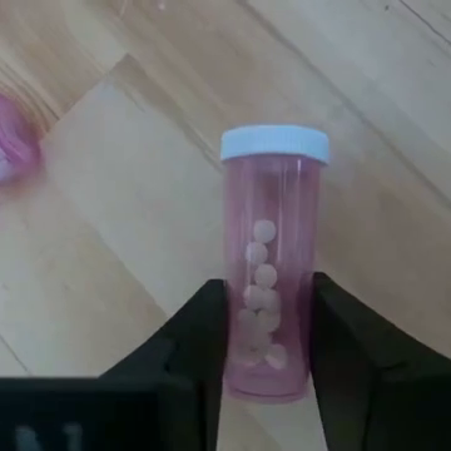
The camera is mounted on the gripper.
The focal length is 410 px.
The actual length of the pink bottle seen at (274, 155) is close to 6 centimetres.
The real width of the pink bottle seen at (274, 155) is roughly 2 centimetres.
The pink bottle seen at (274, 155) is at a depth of 9 centimetres.
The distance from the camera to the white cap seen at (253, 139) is 9 centimetres.
